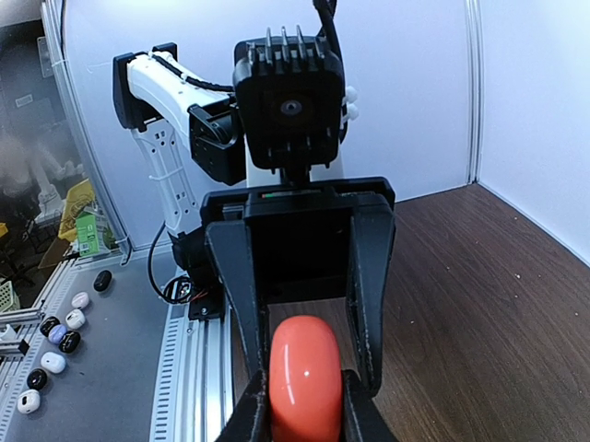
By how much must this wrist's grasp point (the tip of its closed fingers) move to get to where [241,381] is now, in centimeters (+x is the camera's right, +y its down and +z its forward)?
(-8.6, 18.2, 31.6)

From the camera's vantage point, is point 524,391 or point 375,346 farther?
point 524,391

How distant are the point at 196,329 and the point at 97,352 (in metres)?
0.21

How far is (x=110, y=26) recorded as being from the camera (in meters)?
0.50

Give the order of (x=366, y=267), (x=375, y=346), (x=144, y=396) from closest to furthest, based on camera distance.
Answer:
(x=375, y=346) < (x=366, y=267) < (x=144, y=396)

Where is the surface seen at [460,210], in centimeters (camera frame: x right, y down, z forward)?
(39.7, -2.2, 70.3)

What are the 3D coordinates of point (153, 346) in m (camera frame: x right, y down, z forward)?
(-0.257, 0.225, 0.479)

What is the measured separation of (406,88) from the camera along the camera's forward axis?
27.74 inches

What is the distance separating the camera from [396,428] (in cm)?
31.3

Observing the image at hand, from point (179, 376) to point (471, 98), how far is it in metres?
0.94

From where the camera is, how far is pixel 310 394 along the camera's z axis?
0.239ft

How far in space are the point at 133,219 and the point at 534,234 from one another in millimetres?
972

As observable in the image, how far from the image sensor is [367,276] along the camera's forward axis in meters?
0.13

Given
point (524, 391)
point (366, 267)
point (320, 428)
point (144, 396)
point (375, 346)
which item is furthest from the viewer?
point (144, 396)

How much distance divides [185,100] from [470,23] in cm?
77.4

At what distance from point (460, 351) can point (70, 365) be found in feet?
2.24

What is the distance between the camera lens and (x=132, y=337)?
501 mm

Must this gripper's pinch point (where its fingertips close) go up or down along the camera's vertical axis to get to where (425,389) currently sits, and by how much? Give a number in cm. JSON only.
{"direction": "down", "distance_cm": 17.3}

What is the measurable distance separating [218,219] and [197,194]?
1.924 feet

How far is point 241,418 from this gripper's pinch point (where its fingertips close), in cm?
3.3

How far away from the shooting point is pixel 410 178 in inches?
32.52

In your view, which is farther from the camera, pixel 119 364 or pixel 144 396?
pixel 119 364

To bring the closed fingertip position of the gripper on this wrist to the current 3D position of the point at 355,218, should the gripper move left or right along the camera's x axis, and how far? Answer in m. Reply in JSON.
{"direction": "right", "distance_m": 0.025}

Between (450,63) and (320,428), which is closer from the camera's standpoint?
(320,428)

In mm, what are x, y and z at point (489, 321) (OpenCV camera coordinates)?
(302, 163, 416)

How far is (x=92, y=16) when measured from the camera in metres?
0.48

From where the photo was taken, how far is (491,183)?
777 millimetres
